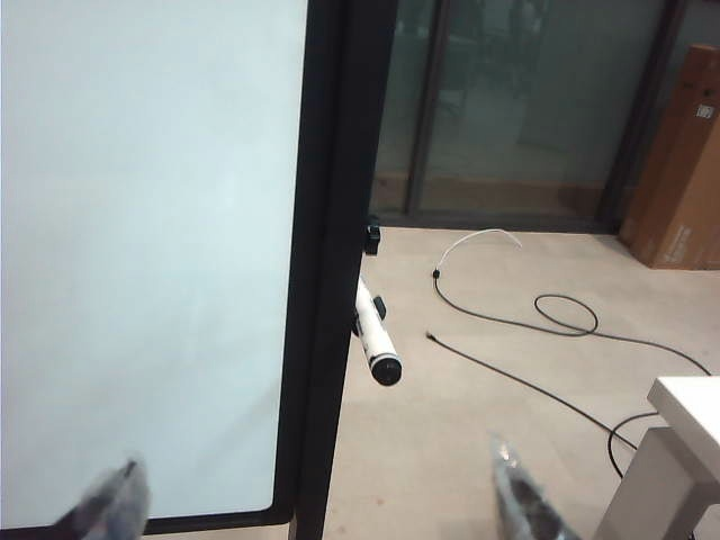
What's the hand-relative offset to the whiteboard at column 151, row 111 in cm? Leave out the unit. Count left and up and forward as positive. [9.0, 2.2, 16.7]
